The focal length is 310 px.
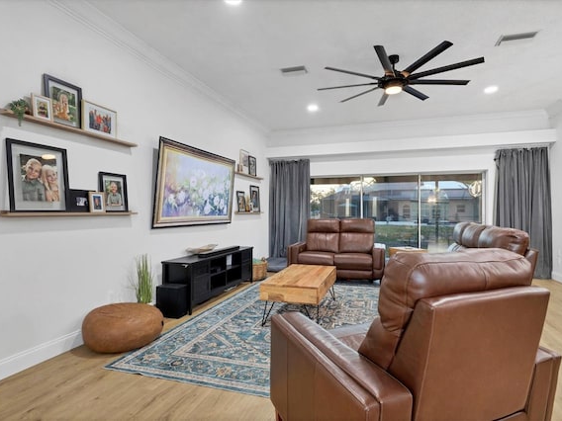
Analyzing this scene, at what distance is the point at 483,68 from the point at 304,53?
2180mm

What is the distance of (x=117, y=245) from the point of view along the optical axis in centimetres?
293

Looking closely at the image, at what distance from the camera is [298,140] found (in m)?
6.51

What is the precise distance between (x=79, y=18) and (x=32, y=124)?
1.04m

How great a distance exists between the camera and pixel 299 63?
11.6 ft

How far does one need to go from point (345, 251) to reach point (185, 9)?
3910 mm

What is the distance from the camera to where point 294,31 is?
289 cm

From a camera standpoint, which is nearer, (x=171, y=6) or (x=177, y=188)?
(x=171, y=6)

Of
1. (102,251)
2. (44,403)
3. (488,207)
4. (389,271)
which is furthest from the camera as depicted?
(488,207)

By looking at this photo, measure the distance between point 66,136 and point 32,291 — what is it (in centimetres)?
119

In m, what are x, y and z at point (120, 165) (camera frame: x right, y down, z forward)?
(-1.53, -0.43, 2.97)

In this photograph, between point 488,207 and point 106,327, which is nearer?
point 106,327

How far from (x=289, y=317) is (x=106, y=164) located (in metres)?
2.32

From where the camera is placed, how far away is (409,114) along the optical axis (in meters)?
5.33

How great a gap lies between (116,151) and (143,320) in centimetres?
157

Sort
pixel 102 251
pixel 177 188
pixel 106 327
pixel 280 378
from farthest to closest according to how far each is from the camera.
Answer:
pixel 177 188, pixel 102 251, pixel 106 327, pixel 280 378

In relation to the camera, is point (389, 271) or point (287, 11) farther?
point (287, 11)

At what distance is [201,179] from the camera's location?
13.3 feet

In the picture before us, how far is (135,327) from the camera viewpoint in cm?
240

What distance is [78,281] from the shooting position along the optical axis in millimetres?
2559

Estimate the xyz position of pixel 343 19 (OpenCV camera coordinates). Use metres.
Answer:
(0.56, -1.69, 2.71)

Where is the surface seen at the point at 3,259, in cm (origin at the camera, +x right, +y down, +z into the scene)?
(-184, 32, 208)

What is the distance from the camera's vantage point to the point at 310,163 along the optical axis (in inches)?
256
